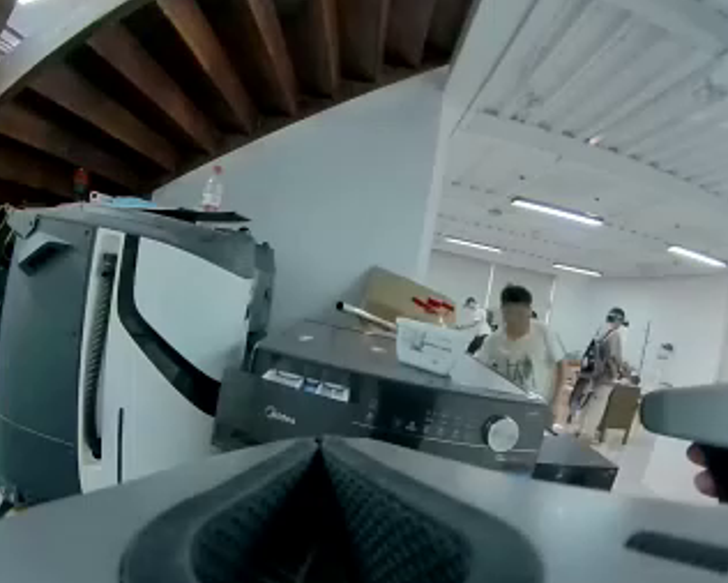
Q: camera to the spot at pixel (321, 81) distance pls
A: about 1.734 meters
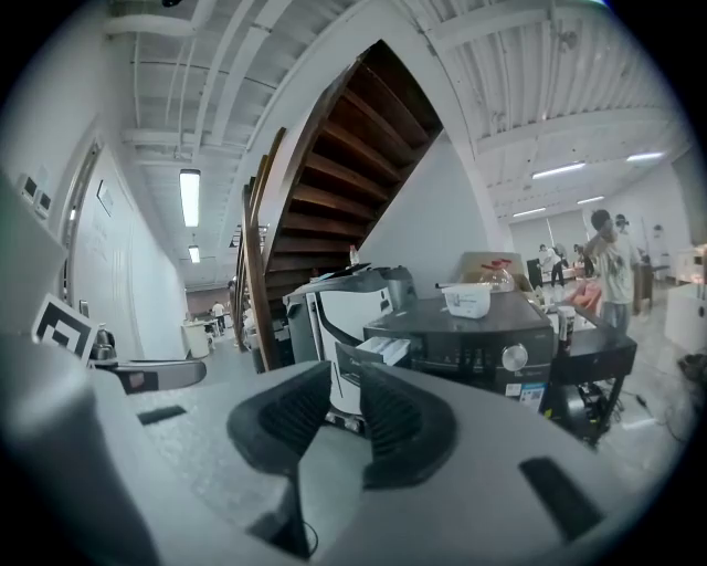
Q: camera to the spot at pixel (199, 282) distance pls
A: about 3.894 meters
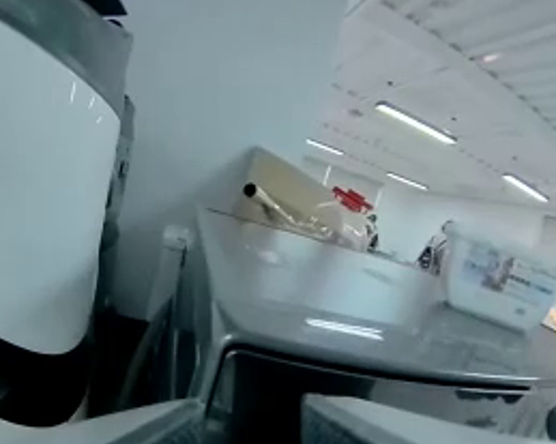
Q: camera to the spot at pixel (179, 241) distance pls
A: about 1.094 meters
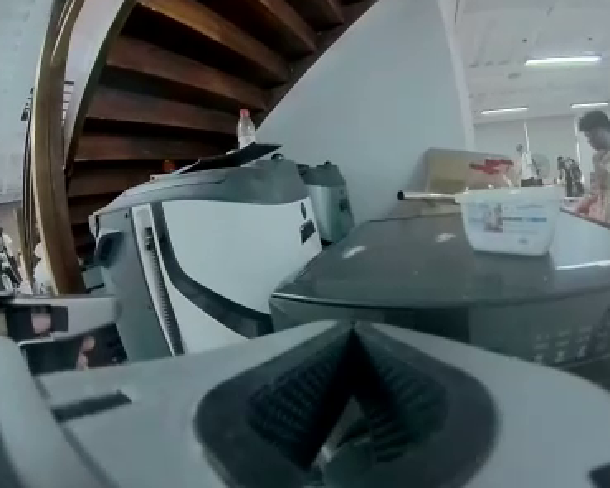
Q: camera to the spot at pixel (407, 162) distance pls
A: about 1.481 meters
